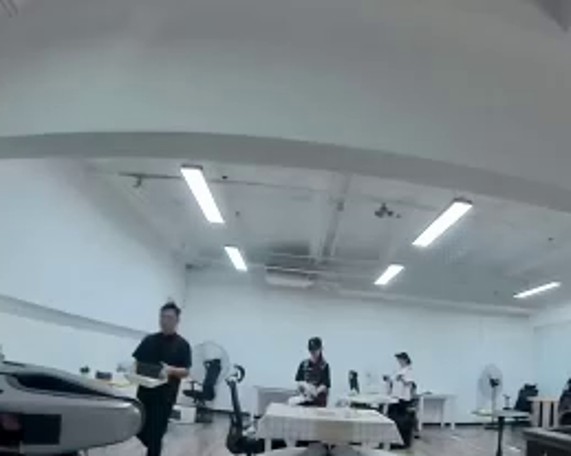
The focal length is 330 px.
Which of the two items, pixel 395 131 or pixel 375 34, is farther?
pixel 375 34

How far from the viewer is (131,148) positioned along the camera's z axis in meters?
1.65

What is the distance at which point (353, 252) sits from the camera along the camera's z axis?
619.3cm

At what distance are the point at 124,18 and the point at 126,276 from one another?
4184mm

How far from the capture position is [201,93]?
158.1 cm

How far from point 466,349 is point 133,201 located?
6.46m

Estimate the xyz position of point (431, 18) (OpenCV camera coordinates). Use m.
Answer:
(0.819, -1.290, 1.774)

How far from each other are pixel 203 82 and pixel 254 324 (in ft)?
16.61

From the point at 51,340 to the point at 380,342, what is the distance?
518.8cm

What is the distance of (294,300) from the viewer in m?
6.13

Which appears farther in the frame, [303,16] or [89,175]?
[89,175]

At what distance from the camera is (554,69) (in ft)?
5.51

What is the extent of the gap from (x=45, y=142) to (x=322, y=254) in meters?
5.09

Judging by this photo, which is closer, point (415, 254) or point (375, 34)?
point (375, 34)

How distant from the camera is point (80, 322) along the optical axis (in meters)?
4.07

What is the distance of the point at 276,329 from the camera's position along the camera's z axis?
5.96m

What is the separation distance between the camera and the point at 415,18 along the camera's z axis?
5.801 feet

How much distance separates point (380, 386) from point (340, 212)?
10.781 ft

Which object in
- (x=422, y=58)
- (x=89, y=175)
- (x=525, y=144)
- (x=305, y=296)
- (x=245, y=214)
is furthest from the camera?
(x=305, y=296)

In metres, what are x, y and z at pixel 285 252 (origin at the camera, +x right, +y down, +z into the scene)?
(-0.004, 0.455, 6.384)

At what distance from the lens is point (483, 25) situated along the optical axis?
5.846ft

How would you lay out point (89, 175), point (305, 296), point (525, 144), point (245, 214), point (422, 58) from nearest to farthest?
point (525, 144) < point (422, 58) < point (89, 175) < point (245, 214) < point (305, 296)

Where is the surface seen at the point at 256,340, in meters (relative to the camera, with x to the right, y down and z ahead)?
(-0.560, 2.047, 5.901)
